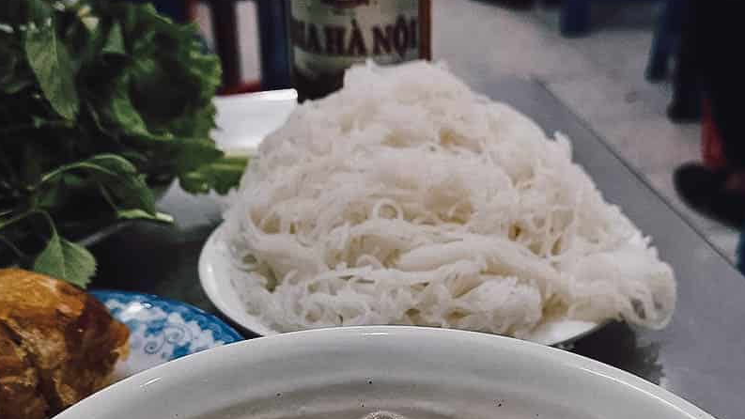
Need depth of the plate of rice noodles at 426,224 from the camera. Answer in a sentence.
The depth is 55 centimeters.
